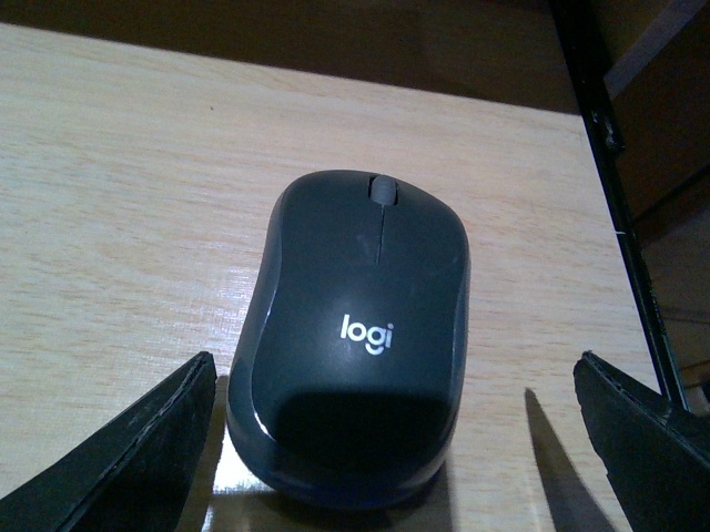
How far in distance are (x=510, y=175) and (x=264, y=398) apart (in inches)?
5.10

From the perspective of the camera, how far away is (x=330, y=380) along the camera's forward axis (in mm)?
90

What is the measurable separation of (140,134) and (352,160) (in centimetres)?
7.4

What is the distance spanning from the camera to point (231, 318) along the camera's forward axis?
12.6cm

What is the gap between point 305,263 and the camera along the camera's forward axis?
0.103m

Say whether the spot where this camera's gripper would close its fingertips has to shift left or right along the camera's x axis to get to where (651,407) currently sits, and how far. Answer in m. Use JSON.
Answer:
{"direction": "right", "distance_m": 0.046}

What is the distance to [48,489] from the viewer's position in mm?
61

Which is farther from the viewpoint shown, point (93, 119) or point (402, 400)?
point (93, 119)

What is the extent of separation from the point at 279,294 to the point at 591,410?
0.073 metres

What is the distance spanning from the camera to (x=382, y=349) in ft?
0.309

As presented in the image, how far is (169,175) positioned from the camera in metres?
0.145

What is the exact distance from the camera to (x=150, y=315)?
0.123m

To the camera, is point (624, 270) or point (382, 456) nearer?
point (382, 456)

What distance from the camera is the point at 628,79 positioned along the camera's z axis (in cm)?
20.4

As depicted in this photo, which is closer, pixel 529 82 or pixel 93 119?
pixel 93 119

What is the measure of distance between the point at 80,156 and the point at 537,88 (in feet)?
0.616

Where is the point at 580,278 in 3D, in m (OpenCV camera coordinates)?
(0.079, 0.003, 0.154)

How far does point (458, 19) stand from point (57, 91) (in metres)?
0.178

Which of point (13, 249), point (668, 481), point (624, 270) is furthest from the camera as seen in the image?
point (624, 270)

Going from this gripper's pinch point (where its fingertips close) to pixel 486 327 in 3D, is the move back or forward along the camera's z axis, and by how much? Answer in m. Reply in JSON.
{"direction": "forward", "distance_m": 0.038}

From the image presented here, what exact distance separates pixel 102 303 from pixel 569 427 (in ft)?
0.452

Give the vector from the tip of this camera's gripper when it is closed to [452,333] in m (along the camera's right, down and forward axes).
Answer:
(0.014, -0.008, 0.002)

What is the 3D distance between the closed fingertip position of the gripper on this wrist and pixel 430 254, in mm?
31

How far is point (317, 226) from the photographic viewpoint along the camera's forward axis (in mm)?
109

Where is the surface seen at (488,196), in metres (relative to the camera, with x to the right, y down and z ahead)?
(0.050, -0.028, 0.164)

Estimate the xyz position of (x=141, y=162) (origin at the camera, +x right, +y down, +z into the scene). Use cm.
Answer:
(-7.1, -3.6, 14.6)

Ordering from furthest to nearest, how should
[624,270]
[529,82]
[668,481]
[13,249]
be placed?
[529,82] → [624,270] → [13,249] → [668,481]
